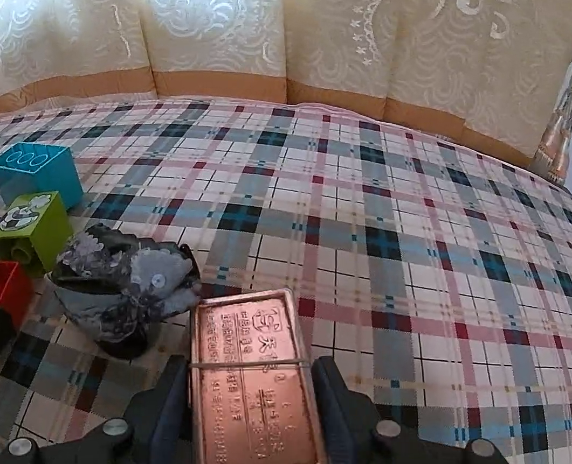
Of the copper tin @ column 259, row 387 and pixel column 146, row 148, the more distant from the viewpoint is pixel column 146, row 148.
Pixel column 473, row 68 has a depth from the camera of 26.7 centimetres.
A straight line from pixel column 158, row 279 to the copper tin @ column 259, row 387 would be 5.1 centimetres long.
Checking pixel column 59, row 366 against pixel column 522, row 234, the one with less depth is pixel column 59, row 366.
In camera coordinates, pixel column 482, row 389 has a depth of 12.4 centimetres.
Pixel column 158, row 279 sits 10.9 centimetres from the camera.
